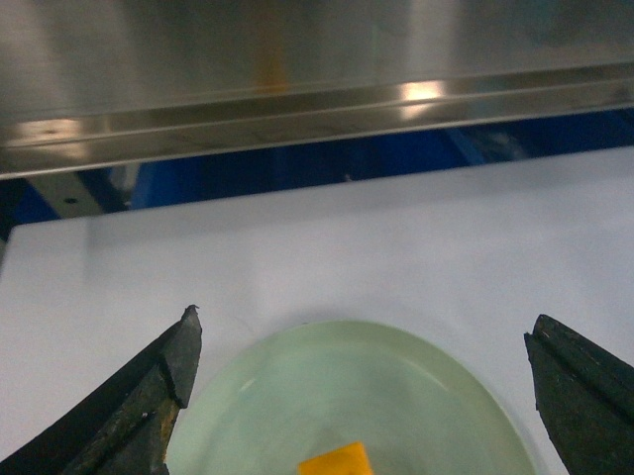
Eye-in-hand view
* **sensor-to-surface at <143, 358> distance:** 8.1 centimeters
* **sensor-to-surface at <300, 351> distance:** 22.6 centimeters
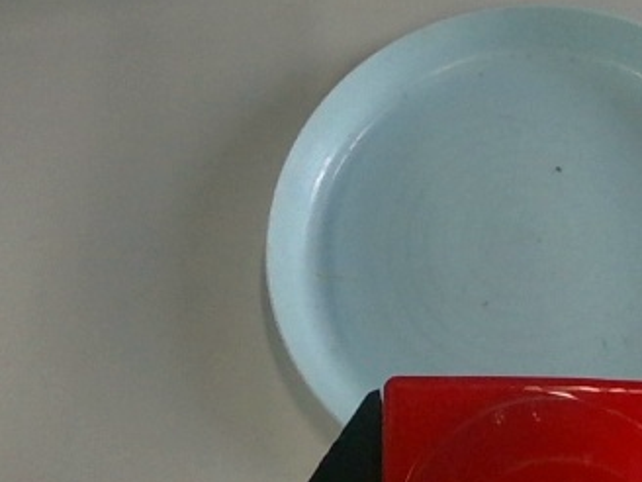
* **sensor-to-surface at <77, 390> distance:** 30.2 centimeters
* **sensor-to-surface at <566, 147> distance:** 29.0 centimeters
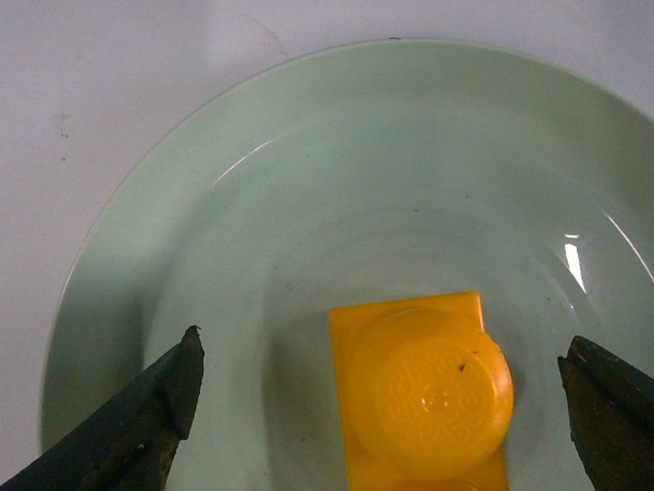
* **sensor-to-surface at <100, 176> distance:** 13.7 centimeters
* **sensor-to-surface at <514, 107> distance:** 11.9 centimeters
